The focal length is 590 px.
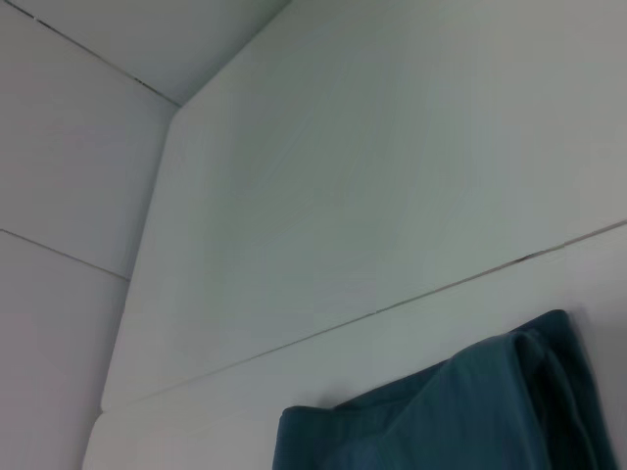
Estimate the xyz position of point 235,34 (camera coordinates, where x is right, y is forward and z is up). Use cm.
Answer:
(-14.7, 104.2, 35.3)

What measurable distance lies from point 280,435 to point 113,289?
60.0 centimetres

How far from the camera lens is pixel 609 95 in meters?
0.42

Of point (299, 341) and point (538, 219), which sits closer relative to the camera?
point (538, 219)

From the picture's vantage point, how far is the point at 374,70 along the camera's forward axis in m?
0.68

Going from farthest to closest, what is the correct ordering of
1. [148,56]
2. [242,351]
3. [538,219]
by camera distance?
[148,56] → [242,351] → [538,219]

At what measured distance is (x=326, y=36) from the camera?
81.4 centimetres

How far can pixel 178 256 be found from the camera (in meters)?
0.89

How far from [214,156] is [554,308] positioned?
2.195 feet

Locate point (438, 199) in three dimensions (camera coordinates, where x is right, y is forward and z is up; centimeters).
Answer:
(10.2, 51.1, 3.3)

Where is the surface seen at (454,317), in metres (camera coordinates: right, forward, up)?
(0.100, 0.444, -0.060)

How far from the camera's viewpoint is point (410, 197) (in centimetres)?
54.0

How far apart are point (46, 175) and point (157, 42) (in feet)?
1.01

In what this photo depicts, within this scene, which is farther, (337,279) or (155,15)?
(155,15)

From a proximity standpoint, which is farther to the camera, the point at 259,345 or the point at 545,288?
the point at 259,345

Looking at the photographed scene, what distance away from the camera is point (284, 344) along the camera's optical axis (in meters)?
0.59

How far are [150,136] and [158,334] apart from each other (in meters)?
0.46

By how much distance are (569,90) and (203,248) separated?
0.53m

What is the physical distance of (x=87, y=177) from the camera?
101.9 cm

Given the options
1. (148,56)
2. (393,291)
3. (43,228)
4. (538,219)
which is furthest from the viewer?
(148,56)

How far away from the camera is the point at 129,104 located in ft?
3.71

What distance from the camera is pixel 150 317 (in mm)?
874

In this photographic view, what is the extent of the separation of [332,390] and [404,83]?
1.060 ft
